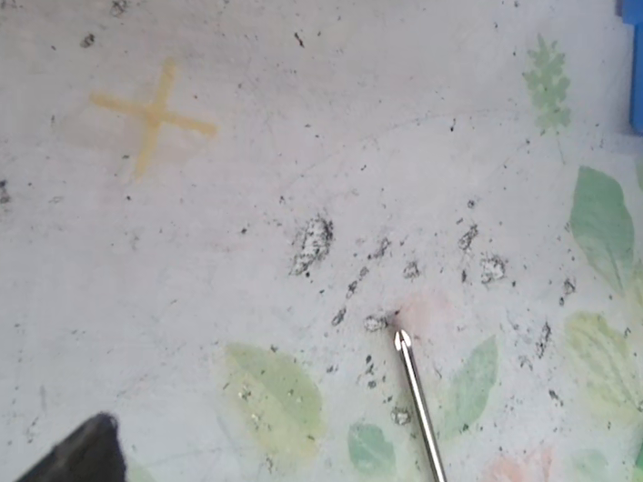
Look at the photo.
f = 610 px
The distance between the lens and the surface at <437, 291> is 21.7 cm.
The distance between the lens and the surface at <436, 184> is 21.0 cm.
The distance between the lens and the surface at <315, 97> is 19.1 cm.
The distance between the lens and the surface at <137, 366> is 19.1 cm.
The distance between the lens and the surface at <641, 206> is 24.2 cm.
